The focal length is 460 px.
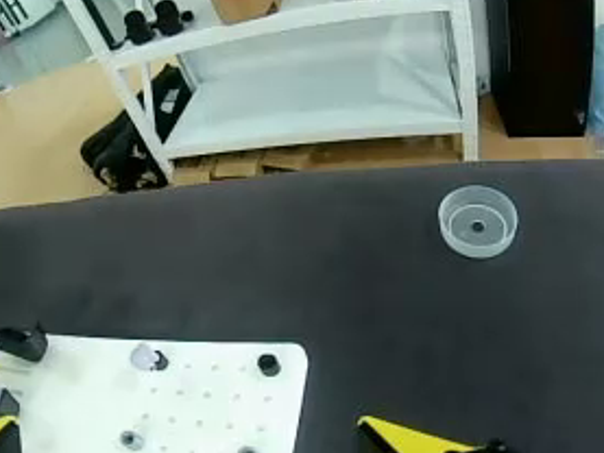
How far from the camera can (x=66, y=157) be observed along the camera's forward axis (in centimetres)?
215.6

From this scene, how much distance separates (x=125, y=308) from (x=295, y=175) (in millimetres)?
192

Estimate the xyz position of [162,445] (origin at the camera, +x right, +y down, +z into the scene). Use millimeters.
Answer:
(-83, 137, 254)

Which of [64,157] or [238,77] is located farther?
[64,157]

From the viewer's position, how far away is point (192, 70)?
1992 millimetres

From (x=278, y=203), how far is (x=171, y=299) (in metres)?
0.123

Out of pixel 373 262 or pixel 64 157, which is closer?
pixel 373 262

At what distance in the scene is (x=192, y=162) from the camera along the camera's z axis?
5.825 ft

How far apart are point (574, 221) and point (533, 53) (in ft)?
4.074

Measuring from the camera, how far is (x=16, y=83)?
3530mm

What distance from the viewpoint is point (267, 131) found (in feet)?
5.229

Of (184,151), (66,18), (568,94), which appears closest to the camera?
(568,94)

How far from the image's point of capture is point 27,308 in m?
0.379

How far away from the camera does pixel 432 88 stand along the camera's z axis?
1.551m

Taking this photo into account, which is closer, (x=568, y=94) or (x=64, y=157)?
(x=568, y=94)

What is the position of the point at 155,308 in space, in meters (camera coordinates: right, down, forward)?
(-0.114, 0.064, 0.346)

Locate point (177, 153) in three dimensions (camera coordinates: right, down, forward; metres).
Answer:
(-0.462, -0.282, 1.691)

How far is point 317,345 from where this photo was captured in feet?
0.968

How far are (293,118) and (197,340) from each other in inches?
54.20

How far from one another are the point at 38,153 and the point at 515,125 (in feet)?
7.835

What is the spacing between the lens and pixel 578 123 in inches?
55.24

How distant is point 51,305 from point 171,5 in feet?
3.966

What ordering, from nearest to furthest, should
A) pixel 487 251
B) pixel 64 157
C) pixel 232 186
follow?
pixel 487 251 → pixel 232 186 → pixel 64 157
